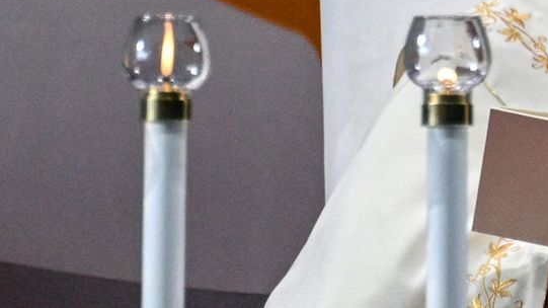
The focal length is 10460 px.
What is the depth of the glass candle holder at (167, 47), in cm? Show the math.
Edges: (123, 56), (210, 56)
Physical size ~ 8.7 cm
Size in pixels = 210 - 123 = 87 px
Distance = focal length * physical size / size in pixels = 10460 * 8.7 / 87 = 1046.0 cm
